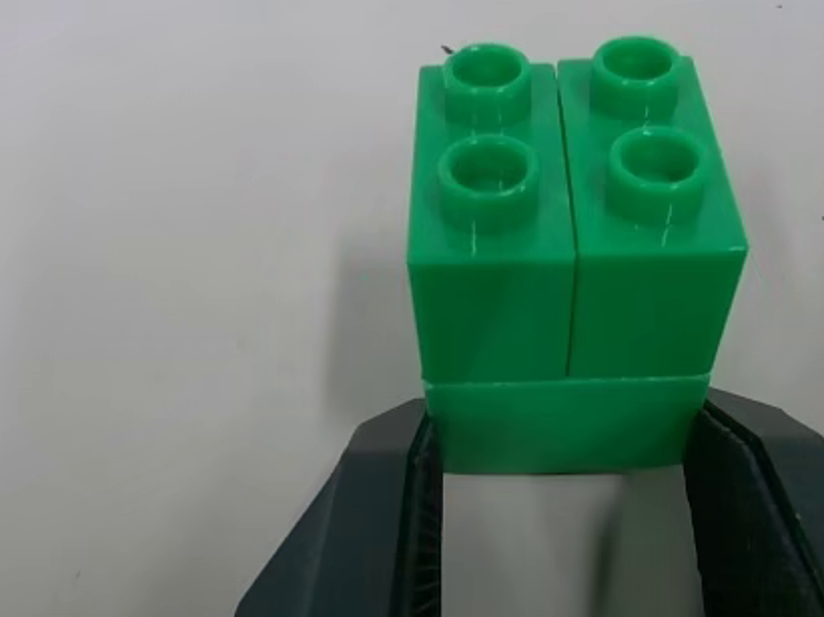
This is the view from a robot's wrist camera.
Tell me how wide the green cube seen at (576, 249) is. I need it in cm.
about 3.2cm

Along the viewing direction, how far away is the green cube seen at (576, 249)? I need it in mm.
about 76mm

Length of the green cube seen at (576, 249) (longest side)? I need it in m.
about 0.049m

